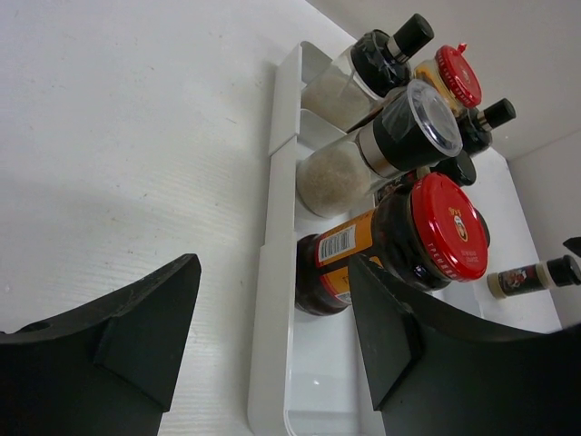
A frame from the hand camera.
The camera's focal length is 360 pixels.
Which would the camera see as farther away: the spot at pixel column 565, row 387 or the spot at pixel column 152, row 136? The spot at pixel column 152, row 136
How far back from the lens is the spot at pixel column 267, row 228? ~28.9 centimetres
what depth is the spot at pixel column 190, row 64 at ~31.3 centimetres
